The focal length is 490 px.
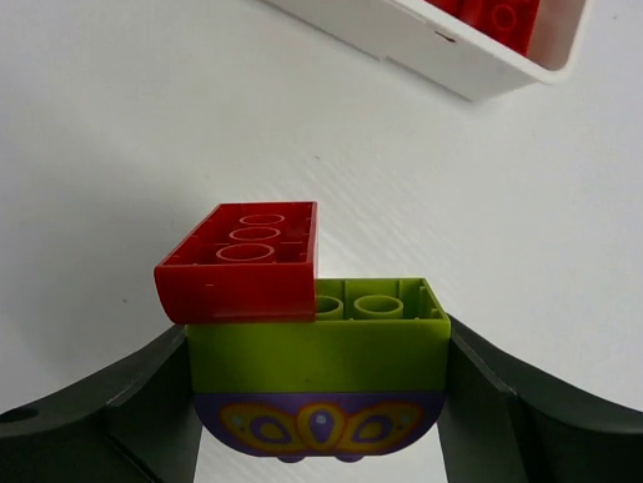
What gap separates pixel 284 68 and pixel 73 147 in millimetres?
113

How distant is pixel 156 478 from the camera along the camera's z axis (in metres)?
0.093

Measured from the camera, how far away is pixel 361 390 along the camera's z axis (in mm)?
119

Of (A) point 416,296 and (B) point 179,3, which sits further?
(B) point 179,3

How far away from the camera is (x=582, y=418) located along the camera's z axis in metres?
0.066

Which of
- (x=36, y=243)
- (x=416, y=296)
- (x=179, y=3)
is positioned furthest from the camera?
(x=179, y=3)

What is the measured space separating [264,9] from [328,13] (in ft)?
0.123

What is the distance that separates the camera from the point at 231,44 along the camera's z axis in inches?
10.08

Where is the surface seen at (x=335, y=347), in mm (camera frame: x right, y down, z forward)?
(3, 25, 114)

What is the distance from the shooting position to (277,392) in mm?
118

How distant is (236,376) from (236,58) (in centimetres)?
19.1

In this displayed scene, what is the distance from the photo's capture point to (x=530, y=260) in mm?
291

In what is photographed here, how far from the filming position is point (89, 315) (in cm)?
23.3

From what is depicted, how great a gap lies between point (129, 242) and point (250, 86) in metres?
0.100

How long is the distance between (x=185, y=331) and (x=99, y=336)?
139mm

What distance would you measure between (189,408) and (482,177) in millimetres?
226

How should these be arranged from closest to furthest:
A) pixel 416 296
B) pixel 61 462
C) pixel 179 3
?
pixel 61 462 < pixel 416 296 < pixel 179 3

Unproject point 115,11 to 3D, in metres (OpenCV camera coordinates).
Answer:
(-0.101, -0.113, 0.243)

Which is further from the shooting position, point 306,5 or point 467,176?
point 467,176

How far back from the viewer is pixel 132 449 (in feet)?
0.269

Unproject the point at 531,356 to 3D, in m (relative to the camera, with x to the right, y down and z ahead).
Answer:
(0.125, 0.068, 0.289)

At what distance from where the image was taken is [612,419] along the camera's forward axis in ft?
0.214

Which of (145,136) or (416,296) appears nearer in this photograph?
(416,296)
